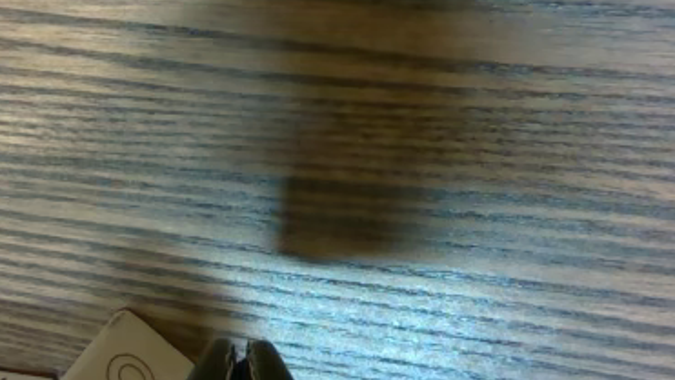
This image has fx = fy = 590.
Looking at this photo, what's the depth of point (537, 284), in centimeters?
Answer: 11.2 cm
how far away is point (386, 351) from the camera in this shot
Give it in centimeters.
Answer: 12.0 cm
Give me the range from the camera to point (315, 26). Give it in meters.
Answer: 0.099 m
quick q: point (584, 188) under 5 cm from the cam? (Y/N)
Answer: N
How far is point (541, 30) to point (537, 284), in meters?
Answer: 0.044 m
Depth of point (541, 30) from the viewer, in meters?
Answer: 0.097 m
